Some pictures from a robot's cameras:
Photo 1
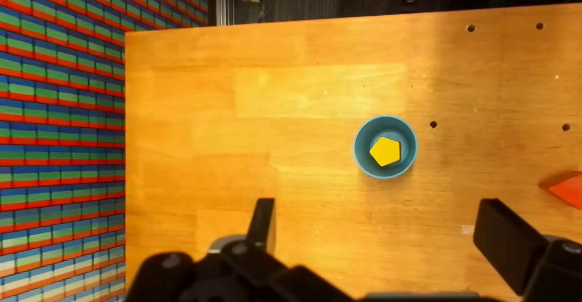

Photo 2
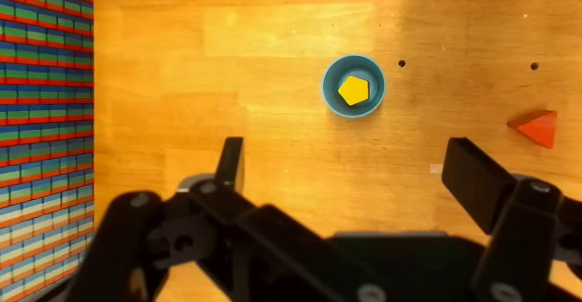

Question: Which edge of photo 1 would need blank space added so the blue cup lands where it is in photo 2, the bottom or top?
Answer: bottom

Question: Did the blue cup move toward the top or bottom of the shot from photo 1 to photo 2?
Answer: top

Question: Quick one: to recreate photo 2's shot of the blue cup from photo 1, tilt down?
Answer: yes

